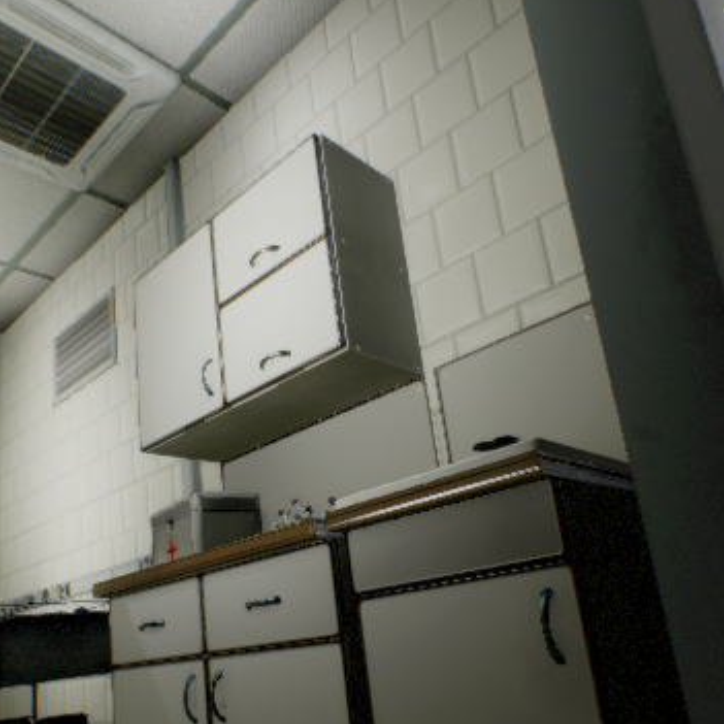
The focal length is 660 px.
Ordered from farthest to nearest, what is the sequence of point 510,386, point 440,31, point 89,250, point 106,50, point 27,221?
point 89,250
point 27,221
point 106,50
point 440,31
point 510,386

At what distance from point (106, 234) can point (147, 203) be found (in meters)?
0.49

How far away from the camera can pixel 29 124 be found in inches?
135

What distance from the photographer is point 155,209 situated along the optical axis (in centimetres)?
397

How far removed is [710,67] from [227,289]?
2.02m

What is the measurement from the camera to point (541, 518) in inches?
52.3

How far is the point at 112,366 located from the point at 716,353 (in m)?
3.60

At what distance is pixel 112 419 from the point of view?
3.86 metres

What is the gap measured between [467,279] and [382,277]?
0.29m

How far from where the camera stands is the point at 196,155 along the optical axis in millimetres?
3757

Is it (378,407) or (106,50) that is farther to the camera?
(106,50)

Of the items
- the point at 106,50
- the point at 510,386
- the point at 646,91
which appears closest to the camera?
the point at 646,91

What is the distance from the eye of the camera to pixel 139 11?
3.06m

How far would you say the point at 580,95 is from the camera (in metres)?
1.25

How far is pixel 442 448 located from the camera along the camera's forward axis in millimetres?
2238

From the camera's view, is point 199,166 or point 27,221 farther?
point 27,221

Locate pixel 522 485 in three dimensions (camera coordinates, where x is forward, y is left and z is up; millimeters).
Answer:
(1375, -341, -269)

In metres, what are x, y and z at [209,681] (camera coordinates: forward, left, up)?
(1.92, 0.48, -1.00)

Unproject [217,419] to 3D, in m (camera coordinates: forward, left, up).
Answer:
(2.52, 0.55, -0.24)

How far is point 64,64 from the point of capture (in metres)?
3.16

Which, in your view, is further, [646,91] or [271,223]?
[271,223]

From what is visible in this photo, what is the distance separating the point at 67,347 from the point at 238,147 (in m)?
1.90

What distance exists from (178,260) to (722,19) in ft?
7.27
